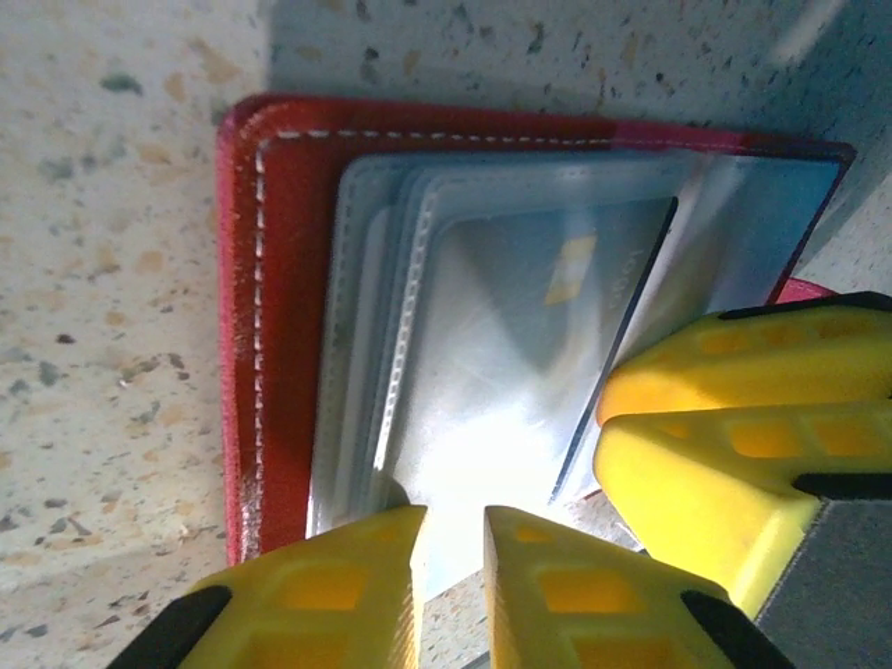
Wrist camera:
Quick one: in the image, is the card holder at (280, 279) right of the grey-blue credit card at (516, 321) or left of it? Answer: Left
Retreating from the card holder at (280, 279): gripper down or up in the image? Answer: Down
